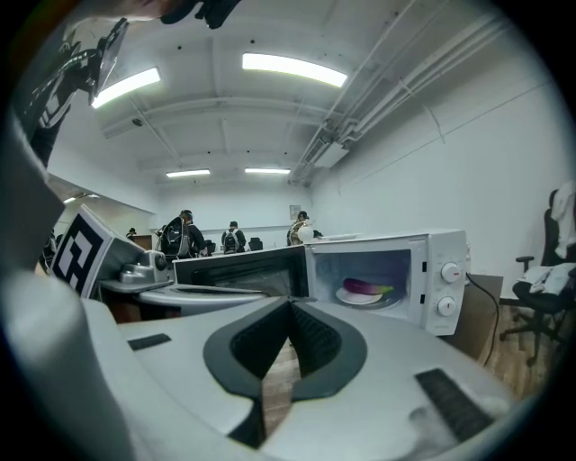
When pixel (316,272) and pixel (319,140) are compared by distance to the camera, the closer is pixel (316,272).
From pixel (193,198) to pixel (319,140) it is 404 centimetres.
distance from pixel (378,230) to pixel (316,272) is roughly 248 centimetres
